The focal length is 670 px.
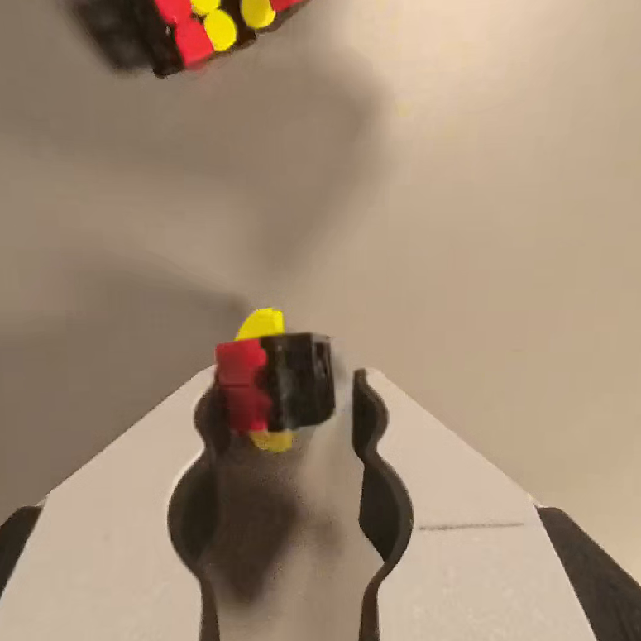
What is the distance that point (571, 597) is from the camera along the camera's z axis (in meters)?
0.08

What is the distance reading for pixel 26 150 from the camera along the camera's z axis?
0.17m

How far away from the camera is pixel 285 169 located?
6.74 inches

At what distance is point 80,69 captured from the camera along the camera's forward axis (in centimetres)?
17.5

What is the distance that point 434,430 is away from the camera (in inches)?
4.37

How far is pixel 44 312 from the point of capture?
0.16 m

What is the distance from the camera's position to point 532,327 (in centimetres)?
16.4

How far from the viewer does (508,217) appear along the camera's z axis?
6.68 inches
